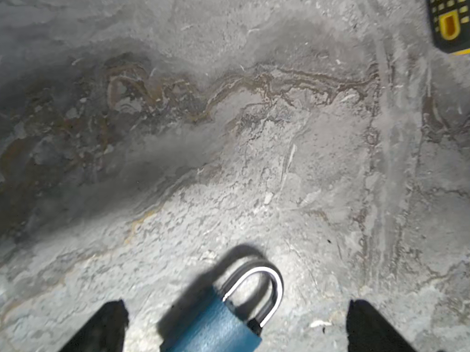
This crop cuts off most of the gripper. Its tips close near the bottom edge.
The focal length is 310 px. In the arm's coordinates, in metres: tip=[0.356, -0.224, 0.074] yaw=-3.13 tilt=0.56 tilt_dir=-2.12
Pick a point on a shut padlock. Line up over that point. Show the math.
Shut padlock: at (211, 346)
Spot straight below the gripper: (195, 255)
Offset right in the picture ≈ 0.005 m
Offset up in the picture ≈ -0.036 m
Picture right, in the arm's axes = (cos(yaw), sin(yaw)) = (cos(-3.13), sin(-3.13)) = (-1.000, -0.012)
Picture up, in the arm's axes = (-sin(yaw), cos(yaw)) = (0.012, -1.000)
Move = offset right × picture right + offset up × picture up = 0.005 × (-1.000, -0.012) + (-0.036) × (0.012, -1.000) = (-0.005, 0.036) m
Target = tip + move = (0.356, -0.224) + (-0.005, 0.036) = (0.351, -0.188) m
Length of the move = √((-0.005)² + 0.036²) = 0.036 m
Lined up before the move (within 0.02 m)? 0.036 ≥ 0.02, so no
